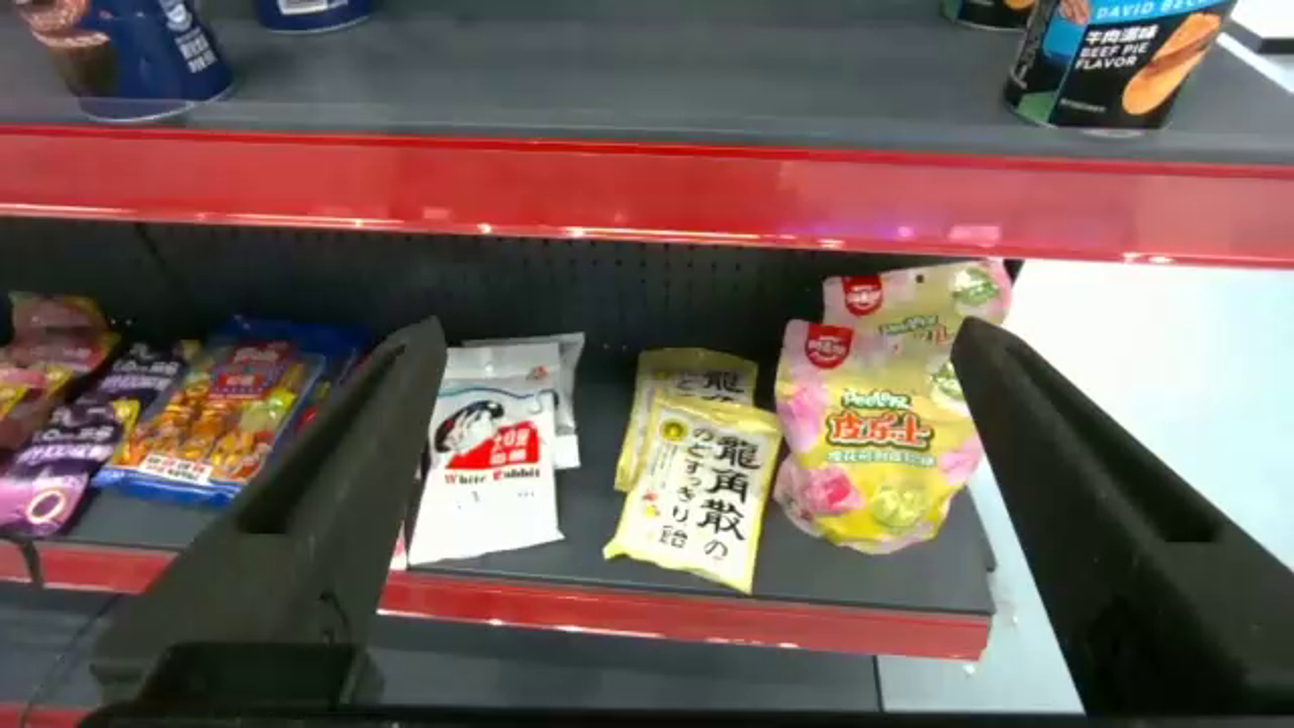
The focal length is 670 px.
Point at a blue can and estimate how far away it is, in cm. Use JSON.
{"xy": [132, 47], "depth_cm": 27.2}
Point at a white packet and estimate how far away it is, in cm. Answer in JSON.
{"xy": [488, 508], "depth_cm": 60.7}
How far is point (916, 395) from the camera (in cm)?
51.4
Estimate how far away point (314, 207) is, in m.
0.291
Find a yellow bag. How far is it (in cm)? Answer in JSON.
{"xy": [698, 496], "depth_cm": 61.4}
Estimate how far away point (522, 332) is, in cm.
76.7
